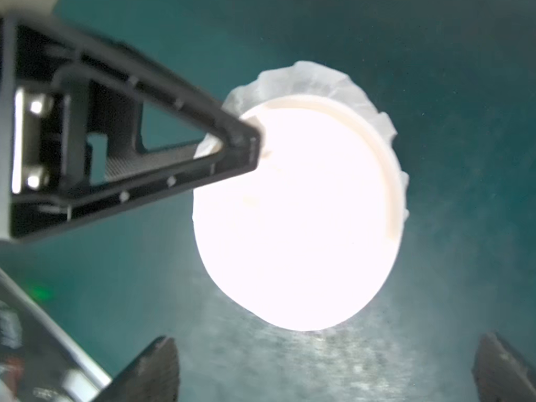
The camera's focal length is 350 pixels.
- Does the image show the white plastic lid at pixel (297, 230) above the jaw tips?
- Yes
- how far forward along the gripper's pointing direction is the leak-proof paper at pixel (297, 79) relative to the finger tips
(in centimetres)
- About 9.2 centimetres
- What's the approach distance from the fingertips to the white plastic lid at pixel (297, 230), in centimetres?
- About 4.9 centimetres
